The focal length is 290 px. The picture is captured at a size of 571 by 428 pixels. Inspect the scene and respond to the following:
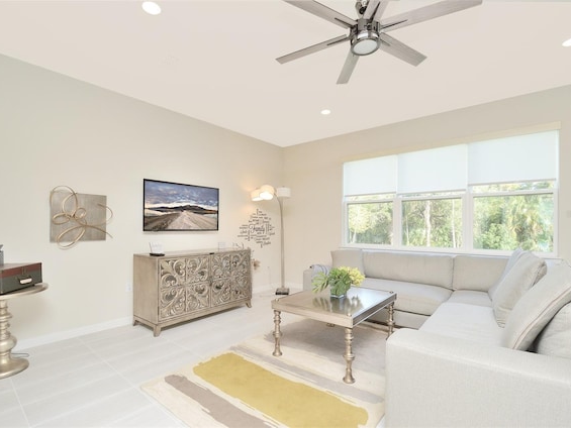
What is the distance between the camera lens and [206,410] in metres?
1.79

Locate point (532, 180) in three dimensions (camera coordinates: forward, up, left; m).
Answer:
(3.40, 0.39, -2.85)

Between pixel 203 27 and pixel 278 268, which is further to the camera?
pixel 278 268

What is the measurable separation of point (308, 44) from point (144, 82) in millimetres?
1804

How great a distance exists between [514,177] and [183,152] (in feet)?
13.8

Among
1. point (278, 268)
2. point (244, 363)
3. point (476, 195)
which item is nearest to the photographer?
point (244, 363)

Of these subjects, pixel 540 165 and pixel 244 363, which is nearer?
pixel 244 363

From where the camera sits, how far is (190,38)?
2316 millimetres

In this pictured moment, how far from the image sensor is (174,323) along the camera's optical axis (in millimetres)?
3256

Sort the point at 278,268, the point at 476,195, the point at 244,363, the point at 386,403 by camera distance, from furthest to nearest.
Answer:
the point at 278,268 → the point at 476,195 → the point at 244,363 → the point at 386,403

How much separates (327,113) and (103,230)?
3.14m

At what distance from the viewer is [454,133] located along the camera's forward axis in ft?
12.7

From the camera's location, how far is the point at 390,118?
4.16 metres

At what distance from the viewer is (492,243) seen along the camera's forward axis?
3647mm

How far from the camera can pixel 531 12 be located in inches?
81.0

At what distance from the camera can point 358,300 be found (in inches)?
103

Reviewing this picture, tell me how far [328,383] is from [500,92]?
363 cm

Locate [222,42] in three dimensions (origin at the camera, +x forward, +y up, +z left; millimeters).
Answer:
(2359, 1412, 519)

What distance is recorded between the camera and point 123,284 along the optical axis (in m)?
3.31

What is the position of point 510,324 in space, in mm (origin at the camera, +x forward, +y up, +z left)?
(1590, -600, -1220)

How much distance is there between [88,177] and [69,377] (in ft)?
6.30

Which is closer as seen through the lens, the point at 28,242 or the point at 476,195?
the point at 28,242

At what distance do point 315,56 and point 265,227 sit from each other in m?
3.19
